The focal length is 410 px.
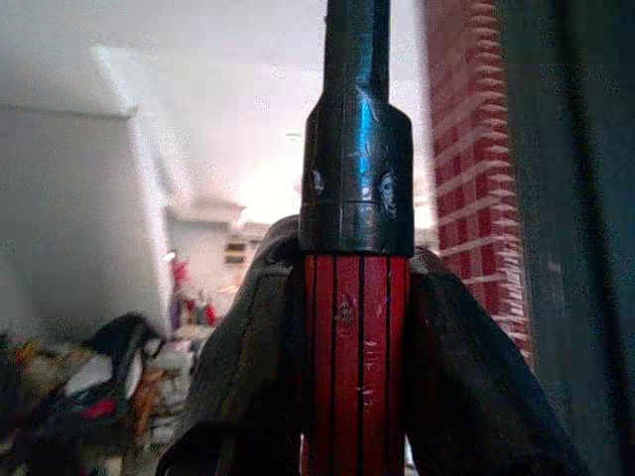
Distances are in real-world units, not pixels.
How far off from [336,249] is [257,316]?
18 mm

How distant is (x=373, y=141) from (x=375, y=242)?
0.018m

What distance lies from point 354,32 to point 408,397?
0.220 ft

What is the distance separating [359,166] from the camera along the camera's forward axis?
0.072m

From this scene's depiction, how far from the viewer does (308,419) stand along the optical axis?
68 mm

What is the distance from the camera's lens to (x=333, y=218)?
71mm

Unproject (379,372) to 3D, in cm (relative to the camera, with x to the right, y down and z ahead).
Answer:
(1.0, 2.3, 7.0)

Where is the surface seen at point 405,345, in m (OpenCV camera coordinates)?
(0.015, 0.020, 0.073)

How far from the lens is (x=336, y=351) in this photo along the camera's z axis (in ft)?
0.230

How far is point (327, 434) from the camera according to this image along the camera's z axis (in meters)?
0.070

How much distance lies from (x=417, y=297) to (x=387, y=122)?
3.2 centimetres

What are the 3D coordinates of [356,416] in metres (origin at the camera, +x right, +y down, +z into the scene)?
(0.006, 0.031, 0.070)

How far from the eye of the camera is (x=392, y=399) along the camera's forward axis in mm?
71

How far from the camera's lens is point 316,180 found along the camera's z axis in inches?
2.88

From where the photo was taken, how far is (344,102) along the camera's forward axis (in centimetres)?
7.3

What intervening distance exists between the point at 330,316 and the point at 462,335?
0.022m

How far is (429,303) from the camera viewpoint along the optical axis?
0.069 meters
